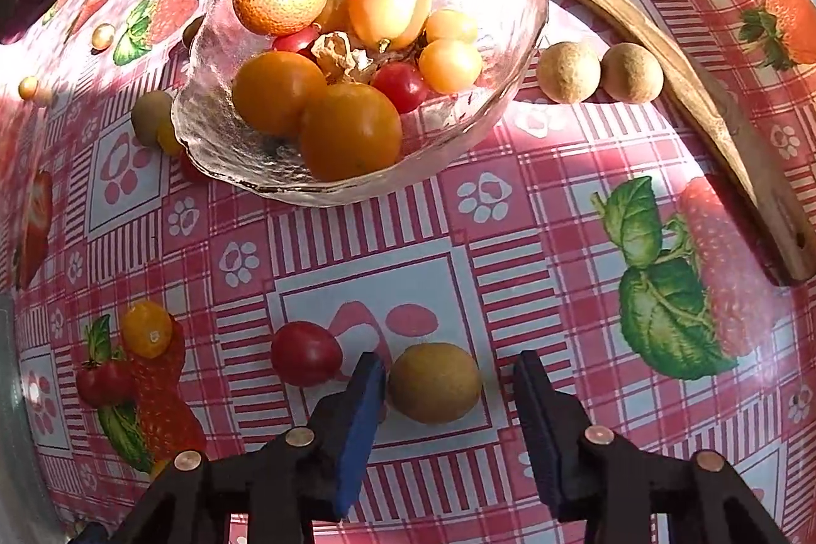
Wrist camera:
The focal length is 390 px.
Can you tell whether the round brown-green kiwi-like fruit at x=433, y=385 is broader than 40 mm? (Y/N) N
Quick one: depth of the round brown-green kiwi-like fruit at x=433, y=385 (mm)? 106 mm
